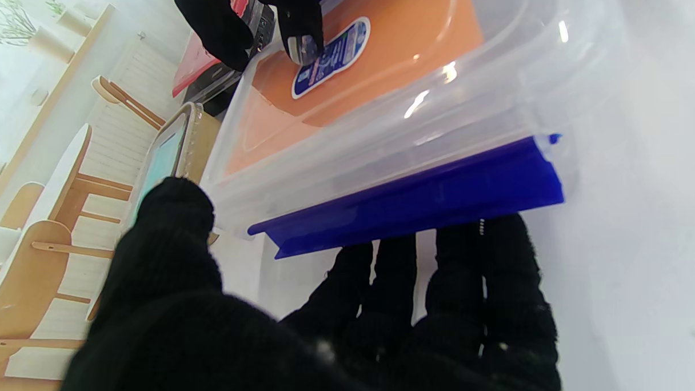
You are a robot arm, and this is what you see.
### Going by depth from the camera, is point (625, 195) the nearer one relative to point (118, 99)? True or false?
True

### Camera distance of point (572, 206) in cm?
About 13.9 cm

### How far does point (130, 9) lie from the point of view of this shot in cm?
About 60.3 cm

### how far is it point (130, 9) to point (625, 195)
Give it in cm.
About 80.7 cm

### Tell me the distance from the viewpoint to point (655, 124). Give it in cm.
About 12.9 cm

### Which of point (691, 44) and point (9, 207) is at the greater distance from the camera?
Point (9, 207)

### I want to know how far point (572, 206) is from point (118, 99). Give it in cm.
About 67.2 cm

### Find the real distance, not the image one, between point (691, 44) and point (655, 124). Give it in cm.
About 4.0 cm

